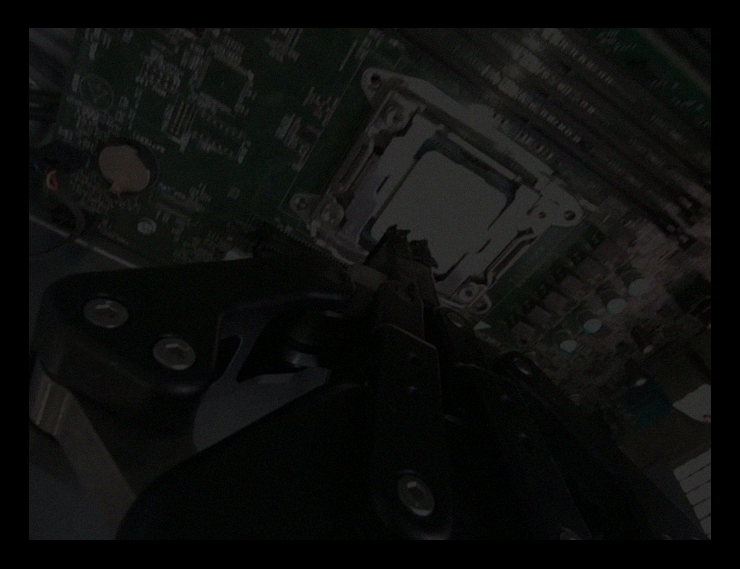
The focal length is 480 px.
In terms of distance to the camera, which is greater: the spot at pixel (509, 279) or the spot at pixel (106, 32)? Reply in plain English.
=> Probably the spot at pixel (509, 279).
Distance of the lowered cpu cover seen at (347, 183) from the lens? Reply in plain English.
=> Roughly 18.3 cm from the viewpoint.
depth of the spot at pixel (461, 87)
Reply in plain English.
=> Roughly 16.5 cm.
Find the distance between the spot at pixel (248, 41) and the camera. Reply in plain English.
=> The spot at pixel (248, 41) sits about 16.2 cm away.
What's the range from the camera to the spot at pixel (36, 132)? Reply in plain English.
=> Approximately 20.0 cm.
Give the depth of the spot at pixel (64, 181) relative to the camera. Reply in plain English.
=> Close to 19.1 cm.
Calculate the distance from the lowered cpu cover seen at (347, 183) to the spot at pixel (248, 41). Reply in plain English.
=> About 5.9 cm apart.
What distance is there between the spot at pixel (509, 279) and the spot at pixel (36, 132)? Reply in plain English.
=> The distance is about 21.4 cm.
